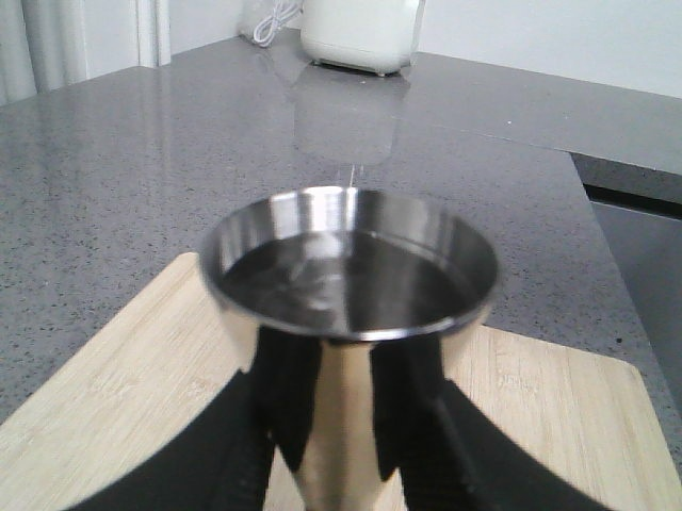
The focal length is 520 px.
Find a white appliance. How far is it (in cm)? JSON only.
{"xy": [360, 34], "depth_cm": 90.8}
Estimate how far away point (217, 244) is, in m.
0.088
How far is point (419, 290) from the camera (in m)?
0.100
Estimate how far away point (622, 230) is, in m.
0.731
